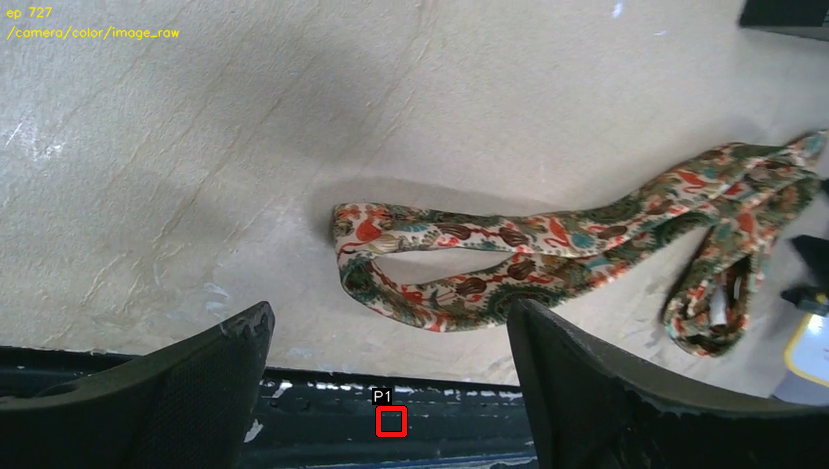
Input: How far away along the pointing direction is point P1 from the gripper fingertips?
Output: 11 mm
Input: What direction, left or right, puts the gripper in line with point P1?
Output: Left
